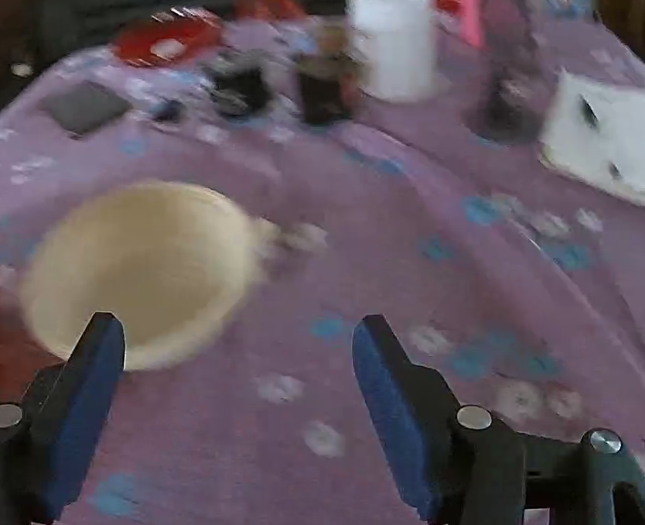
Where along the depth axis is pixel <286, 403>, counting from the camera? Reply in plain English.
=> The z-distance from the camera to pixel <286, 403> is 24.7 cm.
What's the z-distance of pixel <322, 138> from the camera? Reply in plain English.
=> From the viewpoint of this photo, pixel <322, 138> is 41.8 cm away.
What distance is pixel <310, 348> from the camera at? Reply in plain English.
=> The z-distance from the camera to pixel <310, 348> is 27.2 cm.
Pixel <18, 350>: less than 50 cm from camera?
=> Yes.
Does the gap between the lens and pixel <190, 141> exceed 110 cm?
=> No.
